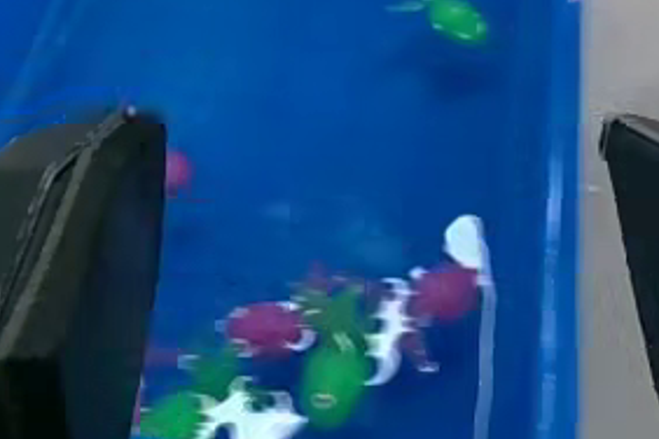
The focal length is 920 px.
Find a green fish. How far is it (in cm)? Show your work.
Location: (335, 372)
Edges: (314, 426), (347, 342)
Size in the image = √((347 − 314)² + (426 − 342)²) = 90 px
Actual size ≈ 2.5 cm
Depth = focal length × actual size ÷ size in the image = 920 × 2.5 ÷ 90 = 25.6 cm
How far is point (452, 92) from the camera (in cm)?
33.3
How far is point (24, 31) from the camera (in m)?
0.315
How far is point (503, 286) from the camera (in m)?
0.275
